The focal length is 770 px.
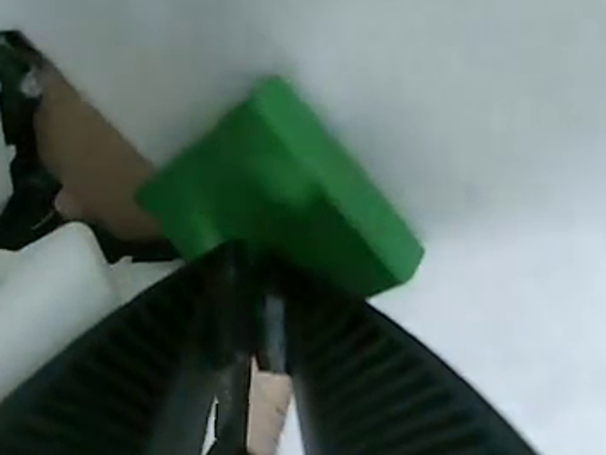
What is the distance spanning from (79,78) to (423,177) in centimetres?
5.9

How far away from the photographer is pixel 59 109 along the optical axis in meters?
0.133

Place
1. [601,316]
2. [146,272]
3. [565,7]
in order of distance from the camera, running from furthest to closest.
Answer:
[146,272]
[601,316]
[565,7]

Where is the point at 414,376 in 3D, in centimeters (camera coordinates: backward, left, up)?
(-9.7, -1.4, -1.8)

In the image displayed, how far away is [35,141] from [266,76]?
56 mm

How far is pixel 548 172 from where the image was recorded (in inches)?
3.85

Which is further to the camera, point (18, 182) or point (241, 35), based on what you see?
point (18, 182)

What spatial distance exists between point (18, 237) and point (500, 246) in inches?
3.81

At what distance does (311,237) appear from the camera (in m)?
0.114

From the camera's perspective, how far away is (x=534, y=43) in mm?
89

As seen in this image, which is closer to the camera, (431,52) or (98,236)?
(431,52)

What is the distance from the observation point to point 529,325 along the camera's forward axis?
0.113 metres

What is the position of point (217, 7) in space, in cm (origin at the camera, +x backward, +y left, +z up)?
(-10.6, 1.2, 3.1)

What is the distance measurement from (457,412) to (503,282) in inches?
1.00

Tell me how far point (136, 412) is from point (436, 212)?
4.8 cm

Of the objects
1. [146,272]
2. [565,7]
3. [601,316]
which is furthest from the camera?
[146,272]

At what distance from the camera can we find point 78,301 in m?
0.119

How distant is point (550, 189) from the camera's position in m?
0.099

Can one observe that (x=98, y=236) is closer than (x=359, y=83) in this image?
No

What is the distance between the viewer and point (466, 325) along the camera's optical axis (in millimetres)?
118

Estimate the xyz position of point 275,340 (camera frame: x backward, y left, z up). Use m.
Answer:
(-0.119, 0.004, -0.017)

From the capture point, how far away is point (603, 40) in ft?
0.282

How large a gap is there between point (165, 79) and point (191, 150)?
1.2 cm
